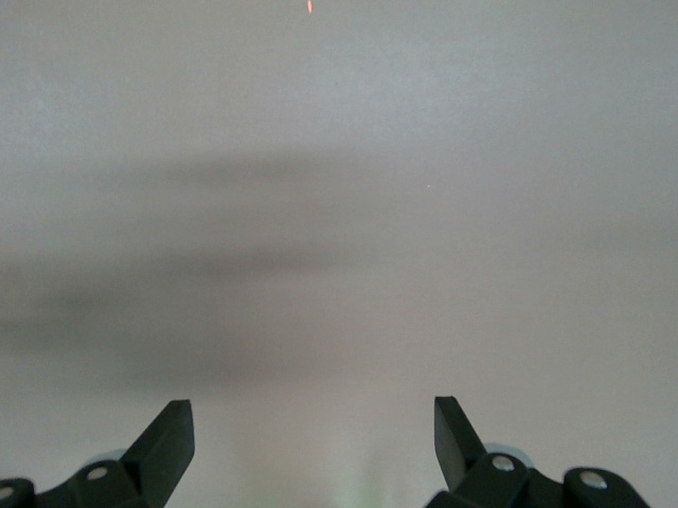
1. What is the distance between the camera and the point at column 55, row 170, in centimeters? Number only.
46.7
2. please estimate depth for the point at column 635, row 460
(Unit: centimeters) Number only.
60.7
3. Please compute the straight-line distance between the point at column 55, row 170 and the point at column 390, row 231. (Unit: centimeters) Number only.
39.5
